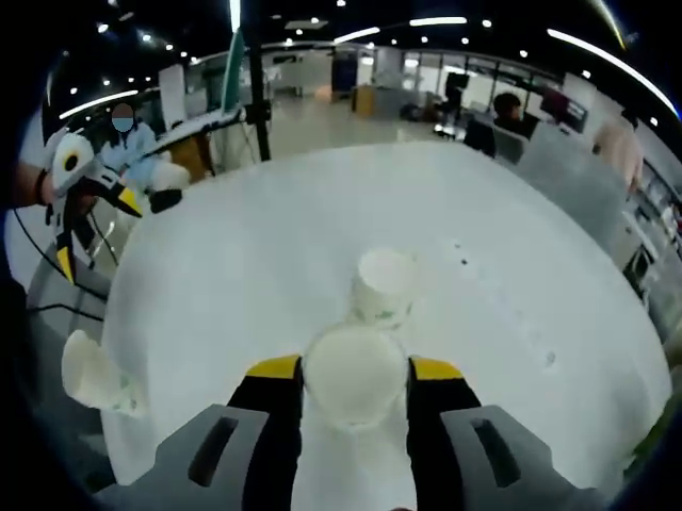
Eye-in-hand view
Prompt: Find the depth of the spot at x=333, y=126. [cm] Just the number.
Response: 392.9

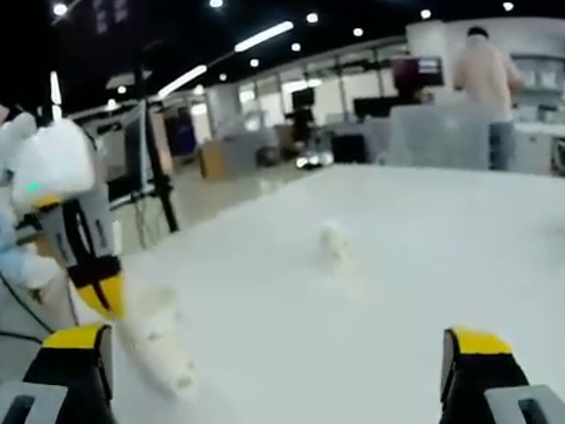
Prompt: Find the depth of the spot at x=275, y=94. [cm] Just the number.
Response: 515.9

